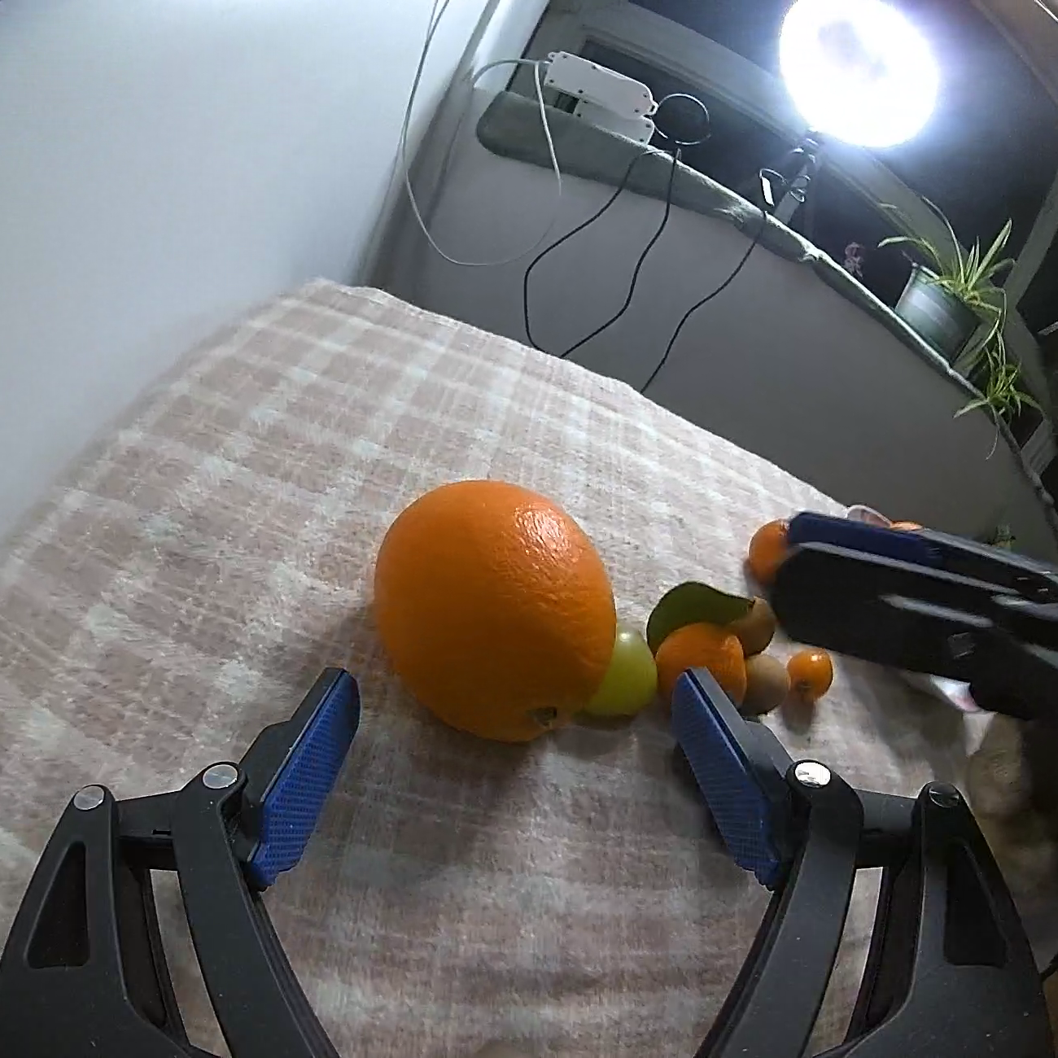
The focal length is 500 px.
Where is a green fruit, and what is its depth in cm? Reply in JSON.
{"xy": [622, 672], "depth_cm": 15.1}
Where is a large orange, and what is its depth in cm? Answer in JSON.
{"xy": [492, 605], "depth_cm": 11.0}
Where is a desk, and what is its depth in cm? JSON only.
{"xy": [200, 504], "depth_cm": 15.5}
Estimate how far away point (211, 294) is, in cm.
22.1
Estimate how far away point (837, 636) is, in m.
0.07
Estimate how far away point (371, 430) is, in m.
0.22
